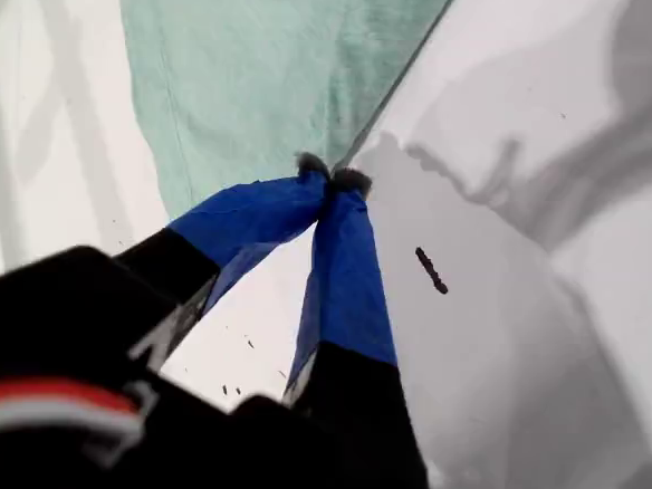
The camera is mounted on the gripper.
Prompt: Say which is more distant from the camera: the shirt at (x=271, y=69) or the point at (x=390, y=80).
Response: shirt at (x=271, y=69)

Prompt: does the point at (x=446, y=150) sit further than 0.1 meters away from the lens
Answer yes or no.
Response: Yes

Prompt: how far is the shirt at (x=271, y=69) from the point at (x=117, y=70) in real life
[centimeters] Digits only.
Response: 14.5

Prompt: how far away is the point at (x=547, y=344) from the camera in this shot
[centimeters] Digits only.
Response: 21.1

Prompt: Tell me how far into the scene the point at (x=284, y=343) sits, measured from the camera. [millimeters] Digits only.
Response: 279

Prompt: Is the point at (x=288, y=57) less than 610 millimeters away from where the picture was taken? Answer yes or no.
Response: Yes

